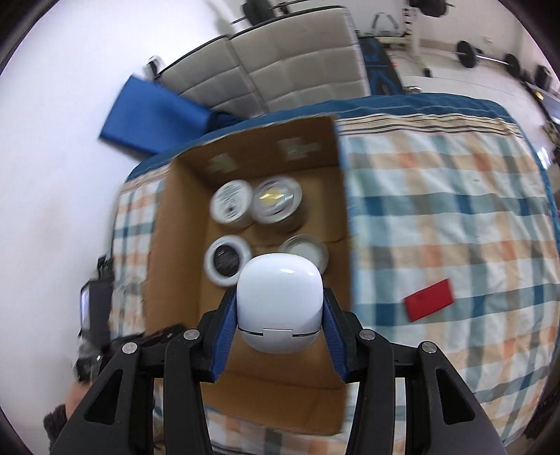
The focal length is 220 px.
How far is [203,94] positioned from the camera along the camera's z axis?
771 mm

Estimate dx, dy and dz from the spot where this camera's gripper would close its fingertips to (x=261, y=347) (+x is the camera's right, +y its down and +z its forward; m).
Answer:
(-0.010, 0.021, -0.026)

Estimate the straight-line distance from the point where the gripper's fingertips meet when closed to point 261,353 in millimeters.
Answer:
206

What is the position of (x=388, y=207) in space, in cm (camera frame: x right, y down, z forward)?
(15.5, -4.3, 27.4)

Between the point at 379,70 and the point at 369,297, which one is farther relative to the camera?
the point at 379,70

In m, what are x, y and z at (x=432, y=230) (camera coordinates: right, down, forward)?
(0.213, -0.010, 0.242)

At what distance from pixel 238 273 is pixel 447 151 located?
1.271ft

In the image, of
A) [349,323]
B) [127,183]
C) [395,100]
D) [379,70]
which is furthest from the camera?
[379,70]

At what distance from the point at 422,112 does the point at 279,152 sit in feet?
0.892

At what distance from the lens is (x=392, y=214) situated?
0.885 ft

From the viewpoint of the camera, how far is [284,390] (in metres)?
0.238

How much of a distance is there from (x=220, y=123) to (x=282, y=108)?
11.40 inches

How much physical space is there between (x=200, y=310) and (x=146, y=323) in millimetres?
112

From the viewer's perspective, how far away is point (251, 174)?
1.183ft

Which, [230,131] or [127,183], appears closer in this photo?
[230,131]

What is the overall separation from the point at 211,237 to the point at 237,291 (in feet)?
0.922

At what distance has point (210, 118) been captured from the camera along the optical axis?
0.835 metres

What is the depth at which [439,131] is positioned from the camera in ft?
0.836

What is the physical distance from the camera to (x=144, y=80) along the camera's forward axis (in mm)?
568

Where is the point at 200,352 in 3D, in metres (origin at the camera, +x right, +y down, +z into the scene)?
(-0.029, 0.043, 0.069)

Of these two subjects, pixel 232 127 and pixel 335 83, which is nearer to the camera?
pixel 232 127

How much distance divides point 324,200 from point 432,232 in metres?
0.165

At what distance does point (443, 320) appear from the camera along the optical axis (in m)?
0.207

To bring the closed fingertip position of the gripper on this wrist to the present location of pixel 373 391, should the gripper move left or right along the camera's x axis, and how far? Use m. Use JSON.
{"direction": "right", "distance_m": 0.026}

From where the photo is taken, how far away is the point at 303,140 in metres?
0.272

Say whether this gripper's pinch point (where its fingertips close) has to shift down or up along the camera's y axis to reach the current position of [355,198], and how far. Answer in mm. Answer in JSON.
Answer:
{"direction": "up", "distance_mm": 94}

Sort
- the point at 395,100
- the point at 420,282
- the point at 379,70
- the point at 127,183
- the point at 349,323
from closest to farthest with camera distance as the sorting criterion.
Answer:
the point at 349,323 < the point at 420,282 < the point at 395,100 < the point at 127,183 < the point at 379,70
